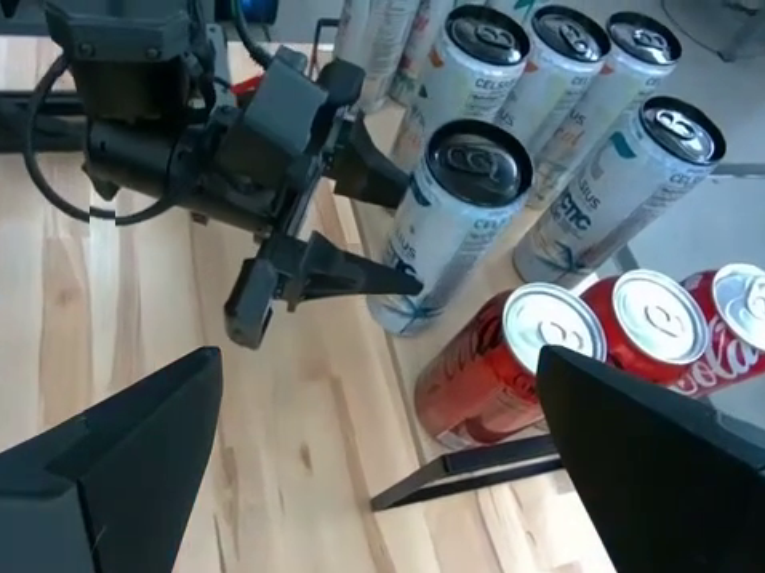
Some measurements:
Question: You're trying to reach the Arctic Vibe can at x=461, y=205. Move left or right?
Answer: Right

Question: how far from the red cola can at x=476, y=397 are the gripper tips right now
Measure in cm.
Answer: 18 centimetres

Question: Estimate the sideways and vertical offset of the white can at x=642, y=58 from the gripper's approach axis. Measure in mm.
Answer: Right 183 millimetres; up 75 millimetres

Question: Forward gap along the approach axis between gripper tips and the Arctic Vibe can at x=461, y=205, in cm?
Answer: 15 centimetres

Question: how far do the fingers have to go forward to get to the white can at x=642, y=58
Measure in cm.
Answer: 27 centimetres

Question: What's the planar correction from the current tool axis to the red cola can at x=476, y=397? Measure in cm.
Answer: Right 6 centimetres; down 10 centimetres

